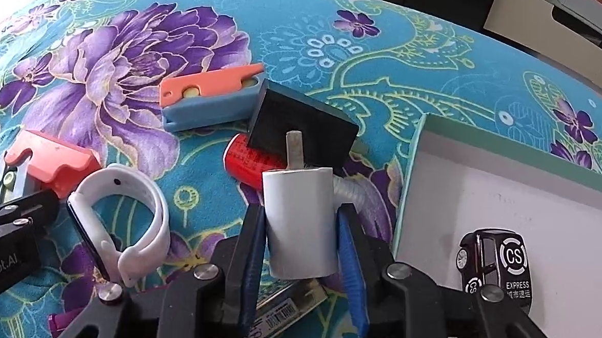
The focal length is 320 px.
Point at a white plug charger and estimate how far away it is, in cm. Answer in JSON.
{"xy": [299, 221], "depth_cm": 11.2}
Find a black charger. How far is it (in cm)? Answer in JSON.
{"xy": [325, 128], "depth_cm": 15.2}
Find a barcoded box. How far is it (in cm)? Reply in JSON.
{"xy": [279, 313], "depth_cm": 11.4}
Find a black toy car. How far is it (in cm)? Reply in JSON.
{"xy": [497, 262], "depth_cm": 11.2}
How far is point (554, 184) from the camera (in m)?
0.165
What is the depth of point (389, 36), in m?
0.270
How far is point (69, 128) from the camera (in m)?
0.176
